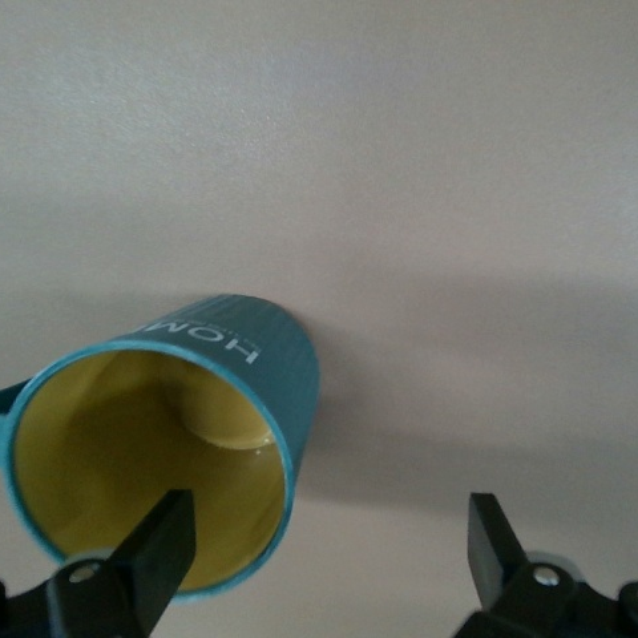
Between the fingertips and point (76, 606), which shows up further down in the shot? point (76, 606)
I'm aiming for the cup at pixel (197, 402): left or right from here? left
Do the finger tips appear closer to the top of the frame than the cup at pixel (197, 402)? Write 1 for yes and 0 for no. 0
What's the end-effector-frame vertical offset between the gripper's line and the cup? up: 15 millimetres
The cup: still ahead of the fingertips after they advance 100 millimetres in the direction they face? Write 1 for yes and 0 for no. 0
